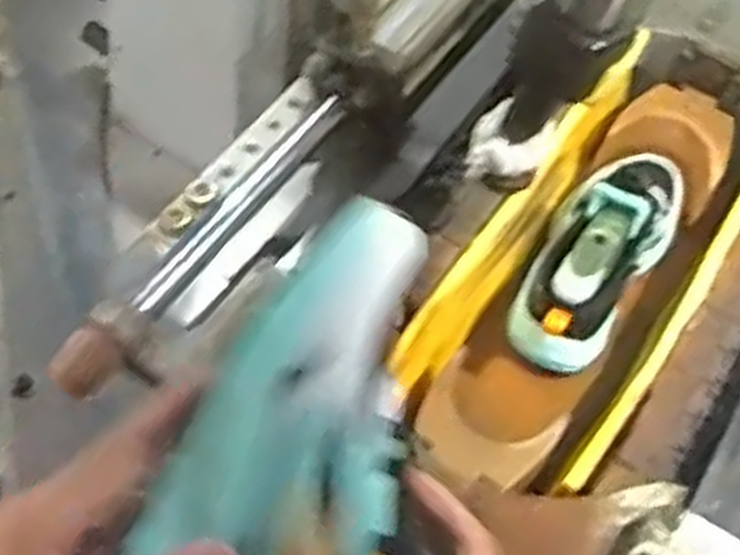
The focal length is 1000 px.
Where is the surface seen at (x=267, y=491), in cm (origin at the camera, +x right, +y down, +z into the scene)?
(-3.7, 7.7, 35.7)

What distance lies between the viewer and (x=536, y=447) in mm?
667

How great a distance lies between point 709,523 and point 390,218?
1.065 ft

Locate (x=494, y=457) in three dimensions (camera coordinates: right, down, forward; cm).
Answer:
(8.2, 11.9, 66.2)

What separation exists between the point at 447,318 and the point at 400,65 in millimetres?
186

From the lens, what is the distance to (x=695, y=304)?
0.731m

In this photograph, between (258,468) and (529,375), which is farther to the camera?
(529,375)

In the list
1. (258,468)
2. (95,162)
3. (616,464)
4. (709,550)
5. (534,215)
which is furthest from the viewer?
(95,162)

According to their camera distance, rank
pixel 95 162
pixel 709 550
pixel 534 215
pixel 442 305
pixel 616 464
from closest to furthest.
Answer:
pixel 709 550 < pixel 616 464 < pixel 442 305 < pixel 534 215 < pixel 95 162

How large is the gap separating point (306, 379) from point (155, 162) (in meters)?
0.750

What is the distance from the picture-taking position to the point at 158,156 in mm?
1067

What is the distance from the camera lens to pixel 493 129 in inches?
25.31

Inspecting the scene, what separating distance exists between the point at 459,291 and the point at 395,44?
19.3cm

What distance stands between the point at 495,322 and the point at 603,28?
0.994 feet

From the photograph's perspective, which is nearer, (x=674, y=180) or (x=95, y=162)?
(x=674, y=180)

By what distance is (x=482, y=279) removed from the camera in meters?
0.773

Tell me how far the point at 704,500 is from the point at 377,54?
37.1cm

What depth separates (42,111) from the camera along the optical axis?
1106 mm

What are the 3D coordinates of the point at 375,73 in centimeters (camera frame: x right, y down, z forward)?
(0.4, -14.6, 71.6)

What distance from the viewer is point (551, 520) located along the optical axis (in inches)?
23.32

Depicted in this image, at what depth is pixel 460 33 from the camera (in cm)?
83.4

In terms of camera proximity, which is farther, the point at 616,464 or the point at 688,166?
the point at 688,166

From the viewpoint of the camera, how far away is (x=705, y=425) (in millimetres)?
664
